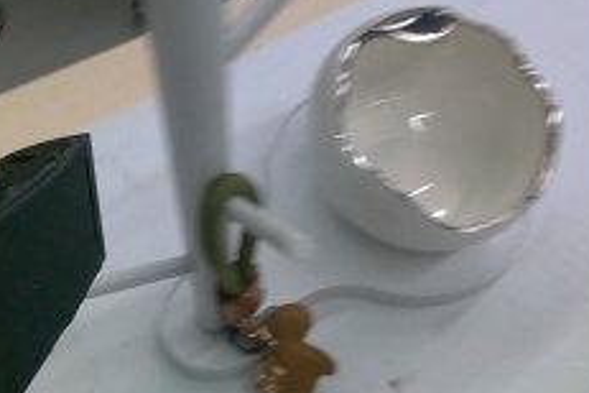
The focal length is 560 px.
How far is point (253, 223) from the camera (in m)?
0.162
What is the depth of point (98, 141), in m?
0.366
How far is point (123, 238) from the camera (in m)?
0.323
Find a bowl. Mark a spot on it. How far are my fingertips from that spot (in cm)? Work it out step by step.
Where the fingertips would meet: at (356, 164), depth ≈ 11.4 cm
Bowl: at (434, 123), depth ≈ 33.4 cm
Ahead = object depth - fingertip depth = 33.4 - 11.4 = 22.0 cm
Right of the fingertips ≈ 6.6 cm
Down from the fingertips ≈ -1.0 cm
Total distance = √(ahead² + right² + down²) = √(22.0² + 6.6² + (-1.0)²) = 23.0 cm
